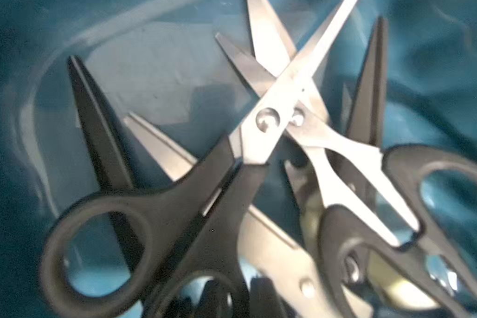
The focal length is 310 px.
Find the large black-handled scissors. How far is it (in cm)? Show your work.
Location: (353, 232)
Edge pixels: (329, 292), (459, 155)
Apparent size = sqrt((459 - 329)^2 + (292 - 155)^2) = 189 px
Actual size: about 5.5 cm
Distance from the camera = focal length * actual size / apparent size = 310 * 5.5 / 189 = 9.0 cm
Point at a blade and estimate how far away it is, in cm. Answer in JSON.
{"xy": [254, 138], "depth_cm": 10.2}
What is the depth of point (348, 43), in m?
0.112
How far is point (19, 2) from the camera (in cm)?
9.2
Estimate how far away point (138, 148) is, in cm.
11.1
